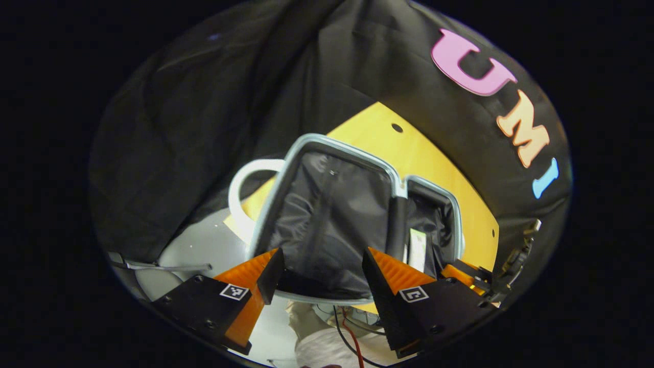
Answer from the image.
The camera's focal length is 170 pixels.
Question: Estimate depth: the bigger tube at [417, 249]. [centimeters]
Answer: 32 centimeters.

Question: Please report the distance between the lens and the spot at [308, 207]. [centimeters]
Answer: 25 centimeters.

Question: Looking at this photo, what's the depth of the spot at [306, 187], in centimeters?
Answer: About 27 centimeters from the camera.

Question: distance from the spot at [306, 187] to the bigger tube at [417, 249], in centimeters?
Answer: About 30 centimeters, straight-line.

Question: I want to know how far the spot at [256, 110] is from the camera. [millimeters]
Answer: About 559 millimeters.

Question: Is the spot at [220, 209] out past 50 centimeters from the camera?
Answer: yes

